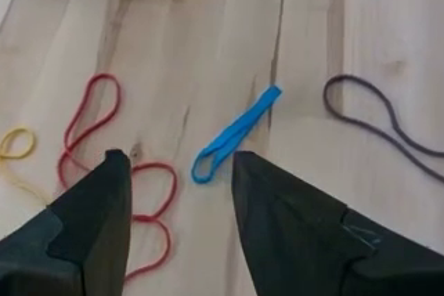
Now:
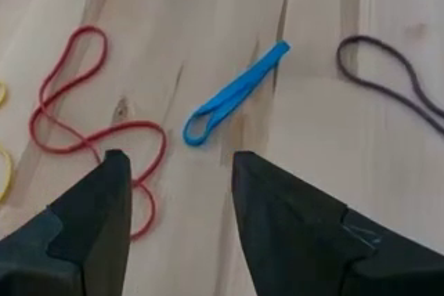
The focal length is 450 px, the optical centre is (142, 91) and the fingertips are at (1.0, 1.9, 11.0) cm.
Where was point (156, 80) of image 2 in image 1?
[166, 124]
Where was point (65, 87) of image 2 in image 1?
[86, 132]
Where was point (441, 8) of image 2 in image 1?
[418, 45]
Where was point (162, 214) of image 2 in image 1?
[176, 246]
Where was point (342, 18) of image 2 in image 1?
[328, 59]
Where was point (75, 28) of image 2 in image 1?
[91, 75]
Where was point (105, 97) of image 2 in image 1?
[122, 141]
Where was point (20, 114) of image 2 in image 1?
[48, 158]
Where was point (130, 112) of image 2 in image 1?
[144, 154]
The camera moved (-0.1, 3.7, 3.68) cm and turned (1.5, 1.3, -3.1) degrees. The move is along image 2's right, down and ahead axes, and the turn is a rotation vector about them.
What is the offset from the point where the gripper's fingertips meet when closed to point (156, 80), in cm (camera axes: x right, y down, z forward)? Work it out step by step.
Same point in image 1: (166, 124)
Lens distortion: small
Without the rotation = (166, 124) rotated by (-1.5, -1.3, 3.1) degrees = (154, 137)
Shift in y = 137 - 80 = 57 px
Pixels from centre = 137 - 91 = 46 px
Depth = (focal length * move down - pixels from centre * move ahead) / shift = (450 * 3.7 - 46 * 3.68) / 57 = (1665 - 169.28) / 57 = 1495.72 / 57 = 26.2 cm
Right of the camera = (x - centre x) * depth / focal length = (156 - 142) * 26.2 / 450 = 0.8 cm
Down from the camera = (y - centre y) * depth / focal length = (80 - 91) * 26.2 / 450 = -0.6 cm
Offset = (right, down, depth) - fingertips = (0.8, -0.6, 26.2) - (1.0, 1.9, 11.0) = (-0.2, -2.5, 15.2) cm
Would the fingertips close on that exact spot? no
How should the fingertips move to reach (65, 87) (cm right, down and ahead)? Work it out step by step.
Same point in image 1: (86, 132)
Lens distortion: small
Without the rotation = (86, 132) rotated by (-1.5, -1.3, 3.1) degrees = (73, 141)
Shift in y = 141 - 87 = 54 px
Pixels from centre = 141 - 91 = 50 px
Depth = (focal length * move down - pixels from centre * move ahead) / shift = (450 * 3.7 - 50 * 3.68) / 54 = (1665 - 184) / 54 = 1481 / 54 = 27.4 cm
Right of the camera = (x - centre x) * depth / focal length = (65 - 142) * 27.4 / 450 = -4.7 cm
Down from the camera = (y - centre y) * depth / focal length = (87 - 91) * 27.4 / 450 = -0.2 cm
Offset = (right, down, depth) - fingertips = (-4.7, -0.2, 27.4) - (1.0, 1.9, 11.0) = (-5.7, -2.1, 16.4) cm
Would the fingertips close on that exact spot? no
